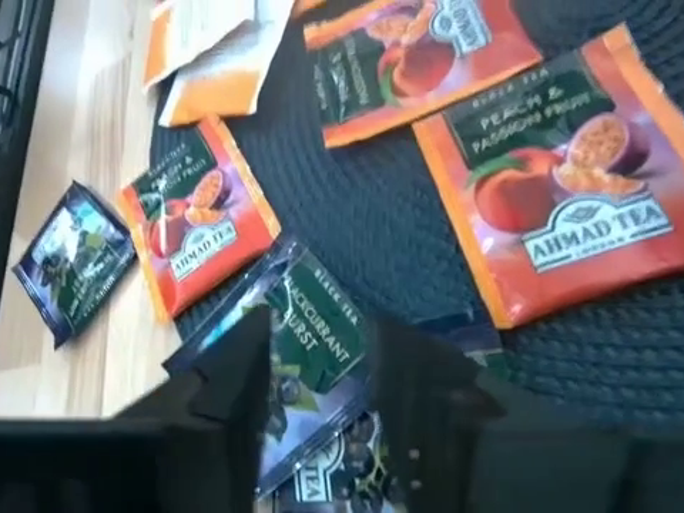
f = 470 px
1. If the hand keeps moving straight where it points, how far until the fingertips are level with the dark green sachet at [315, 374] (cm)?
3.2 centimetres
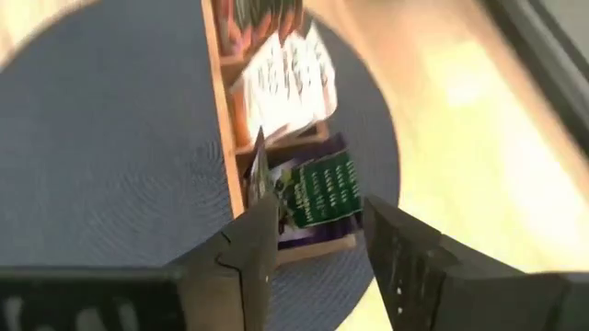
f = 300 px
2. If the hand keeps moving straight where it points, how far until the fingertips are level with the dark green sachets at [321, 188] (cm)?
8.3 centimetres
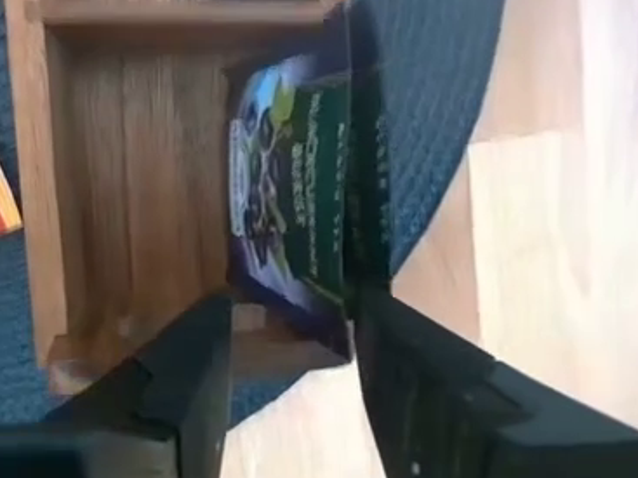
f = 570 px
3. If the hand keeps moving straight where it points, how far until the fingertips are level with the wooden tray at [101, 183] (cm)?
6.9 centimetres
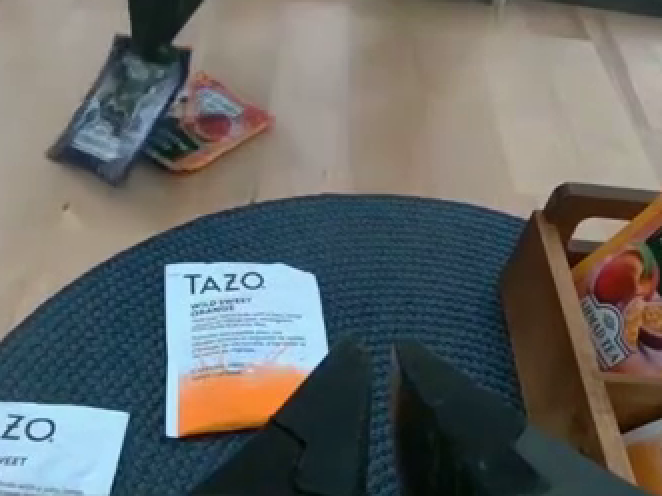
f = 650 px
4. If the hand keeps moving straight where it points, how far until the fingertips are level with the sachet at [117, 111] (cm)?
24.2 centimetres
